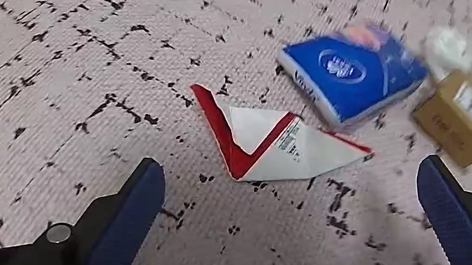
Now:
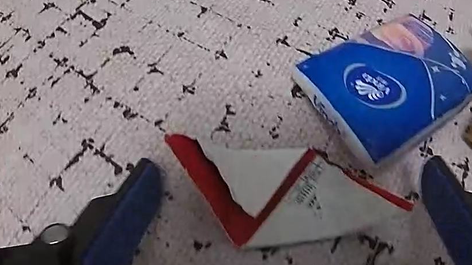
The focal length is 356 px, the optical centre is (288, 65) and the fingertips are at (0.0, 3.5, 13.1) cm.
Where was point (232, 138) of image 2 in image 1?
[230, 99]
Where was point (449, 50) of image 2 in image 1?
[400, 49]
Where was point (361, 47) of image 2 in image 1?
[331, 40]
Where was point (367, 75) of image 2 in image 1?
[336, 59]
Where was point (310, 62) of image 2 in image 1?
[292, 47]
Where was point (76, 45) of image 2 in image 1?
[97, 20]
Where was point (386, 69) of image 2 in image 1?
[350, 57]
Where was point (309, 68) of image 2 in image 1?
[292, 51]
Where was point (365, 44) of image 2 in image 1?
[334, 39]
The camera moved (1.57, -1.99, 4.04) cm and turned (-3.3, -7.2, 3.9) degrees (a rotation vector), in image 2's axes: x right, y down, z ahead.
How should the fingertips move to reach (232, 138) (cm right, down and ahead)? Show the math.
Same point in image 1: (230, 99)
Lens distortion: small
Corrected for the turn = (230, 99) rotated by (3.3, 7.2, -3.9) degrees = (277, 80)
Parallax in y = 80 - 138 = -58 px
Pixels from centre = 80 - 65 = 15 px
Depth = (focal length × move down - pixels from centre × move ahead) / parallax = (356 × (-1.99) - 15 × 4.04) / (-58) = (-708.44 - 60.6) / (-58) = -769.04 / (-58) = 13.3 cm
Right of the camera = (x - centre x) × depth / focal length = (232 - 288) × 13.3 / 356 = -2.1 cm
Down from the camera = (y - centre y) × depth / focal length = (138 - 65) × 13.3 / 356 = 2.7 cm
Offset = (right, down, depth) - fingertips = (-2.1, 2.7, 13.3) - (0.0, 3.5, 13.1) = (-2.1, -0.8, 0.2) cm
Would closing now pinch that exact spot? maybe
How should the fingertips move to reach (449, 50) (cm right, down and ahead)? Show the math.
Same point in image 1: (400, 49)
Lens distortion: significant, but it mostly cancels in the depth
Corrected for the turn = (400, 49) rotated by (3.3, 7.2, -3.9) degrees = (450, 17)
Parallax in y = 17 - 50 = -33 px
Pixels from centre = 17 - 65 = -48 px
Depth = (focal length × move down - pixels from centre × move ahead) / parallax = (356 × (-1.99) - (-48) × 4.04) / (-33) = (-708.44 - (-193.92)) / (-33) = -514.52 / (-33) = 15.6 cm
Right of the camera ≈ 7.6 cm
Down from the camera ≈ -0.7 cm
Offset = (right, down, depth) - fingertips = (7.6, -0.7, 15.6) - (0.0, 3.5, 13.1) = (7.6, -4.2, 2.5) cm
Would closing now pinch that exact spot? no
